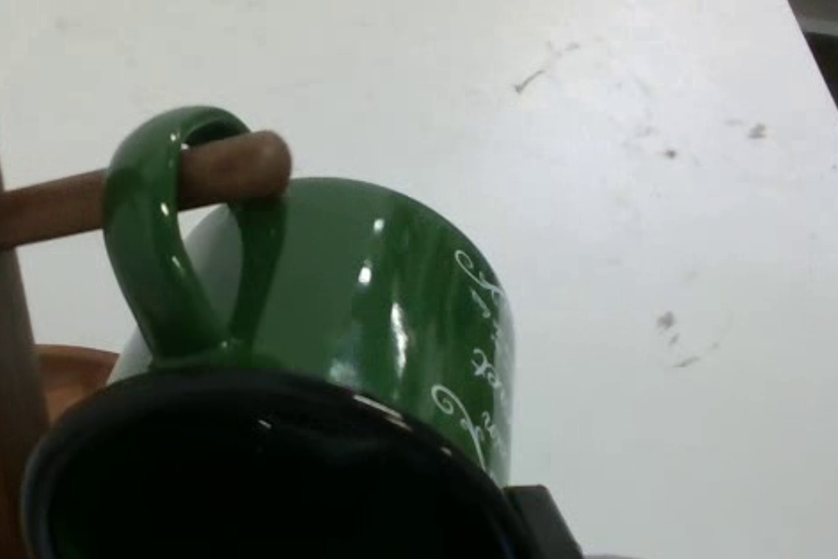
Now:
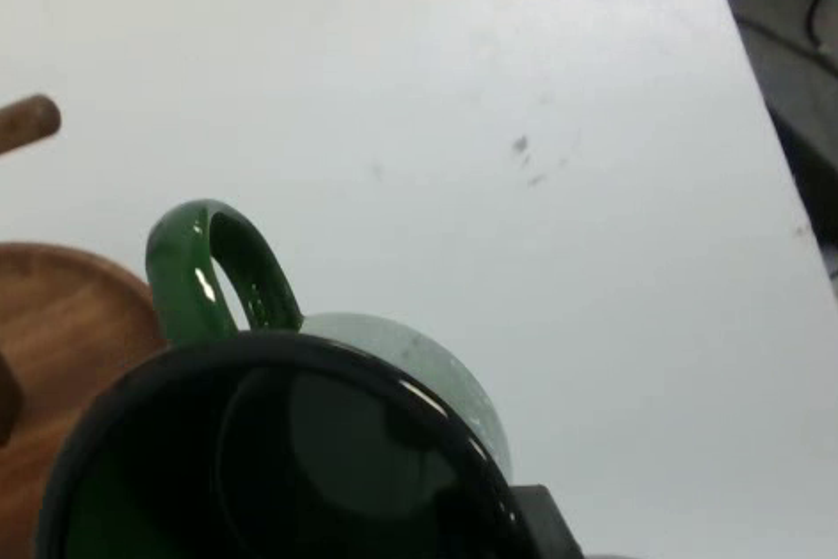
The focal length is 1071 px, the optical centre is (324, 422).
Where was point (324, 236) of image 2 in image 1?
hidden
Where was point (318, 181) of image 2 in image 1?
hidden
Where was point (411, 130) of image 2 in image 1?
[541, 286]
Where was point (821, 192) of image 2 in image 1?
hidden
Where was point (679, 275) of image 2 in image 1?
out of view
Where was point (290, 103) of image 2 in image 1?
hidden
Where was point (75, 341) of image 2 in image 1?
hidden
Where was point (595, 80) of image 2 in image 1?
[745, 264]
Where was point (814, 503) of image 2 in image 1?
out of view
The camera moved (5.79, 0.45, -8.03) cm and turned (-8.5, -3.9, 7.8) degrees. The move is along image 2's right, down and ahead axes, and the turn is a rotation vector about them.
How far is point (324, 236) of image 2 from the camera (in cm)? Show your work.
Match in image 1: hidden, so can't triangulate
Depth ≈ 43.1 cm
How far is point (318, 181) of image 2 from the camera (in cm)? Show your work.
Match in image 1: hidden, so can't triangulate
Depth ≈ 44.6 cm
